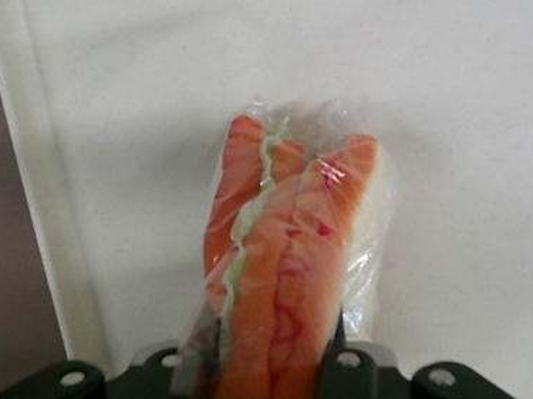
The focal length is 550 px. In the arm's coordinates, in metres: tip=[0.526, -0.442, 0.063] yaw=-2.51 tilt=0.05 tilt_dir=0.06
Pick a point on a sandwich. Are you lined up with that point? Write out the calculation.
Sandwich: at (286, 260)
Spot straight below the gripper: (277, 317)
Gap right in the image ≈ 0.005 m
Gap up in the image ≈ 0.025 m
Image right, in the arm's axes = (cos(yaw), sin(yaw)) = (cos(-2.51), sin(-2.51)) = (-0.807, -0.590)
Image up, in the arm's axes = (-sin(yaw), cos(yaw)) = (0.590, -0.807)
Move = gap right · image right + gap up · image up = 0.005 · (-0.807, -0.590) + 0.025 · (0.590, -0.807) = (0.011, -0.023) m
Target = tip + move = (0.526, -0.442) + (0.011, -0.023) = (0.537, -0.465) m
Length of the move = √(0.011² + (-0.023)²) = 0.025 m
Lined up (within 0.02 m)? 0.025 ≥ 0.02, so no
